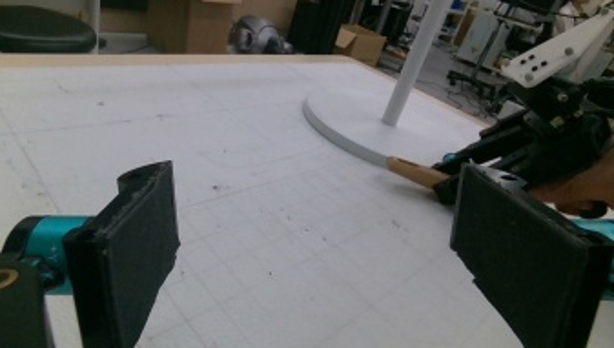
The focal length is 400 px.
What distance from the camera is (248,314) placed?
21.2cm

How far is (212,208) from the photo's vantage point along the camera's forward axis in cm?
27.6

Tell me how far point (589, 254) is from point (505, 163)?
0.311 m

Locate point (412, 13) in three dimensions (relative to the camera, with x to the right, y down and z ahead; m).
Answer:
(0.981, -1.501, 3.746)

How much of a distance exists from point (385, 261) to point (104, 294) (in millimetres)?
240

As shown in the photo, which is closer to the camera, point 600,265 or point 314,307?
point 600,265

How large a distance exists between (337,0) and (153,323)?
152.6 centimetres

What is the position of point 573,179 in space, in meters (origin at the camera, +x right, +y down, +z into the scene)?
(0.215, 0.004, 0.336)

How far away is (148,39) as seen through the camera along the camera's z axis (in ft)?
7.979

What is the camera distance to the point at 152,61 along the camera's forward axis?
0.486 meters

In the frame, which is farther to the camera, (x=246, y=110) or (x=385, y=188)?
(x=246, y=110)

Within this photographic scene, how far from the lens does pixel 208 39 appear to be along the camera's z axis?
7.251 feet

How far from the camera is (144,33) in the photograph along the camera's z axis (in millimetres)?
2444

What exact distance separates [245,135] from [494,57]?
381.8 centimetres

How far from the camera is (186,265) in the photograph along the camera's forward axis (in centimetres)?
22.6

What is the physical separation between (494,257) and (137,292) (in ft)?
0.243

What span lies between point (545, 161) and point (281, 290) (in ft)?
0.786

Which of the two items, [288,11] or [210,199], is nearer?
[210,199]

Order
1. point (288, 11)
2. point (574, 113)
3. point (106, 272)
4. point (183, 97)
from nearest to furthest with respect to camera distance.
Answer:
1. point (106, 272)
2. point (574, 113)
3. point (183, 97)
4. point (288, 11)

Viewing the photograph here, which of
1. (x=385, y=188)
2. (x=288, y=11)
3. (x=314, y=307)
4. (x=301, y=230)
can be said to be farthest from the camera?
(x=288, y=11)

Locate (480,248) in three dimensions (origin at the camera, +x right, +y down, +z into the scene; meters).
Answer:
(0.039, 0.017, 0.093)

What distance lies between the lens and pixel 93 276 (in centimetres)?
6.4

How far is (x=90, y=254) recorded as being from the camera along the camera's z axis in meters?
0.063
